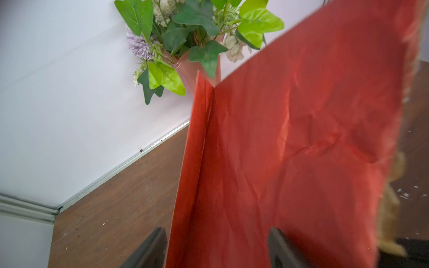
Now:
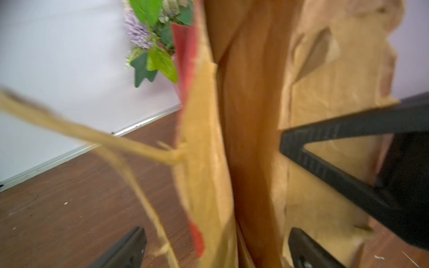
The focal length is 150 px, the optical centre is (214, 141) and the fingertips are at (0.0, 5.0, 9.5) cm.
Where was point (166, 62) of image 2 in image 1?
[170, 74]
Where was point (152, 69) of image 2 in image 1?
[155, 86]
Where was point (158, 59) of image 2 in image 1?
[161, 72]
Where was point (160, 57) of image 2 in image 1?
[163, 70]
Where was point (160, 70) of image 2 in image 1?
[165, 85]
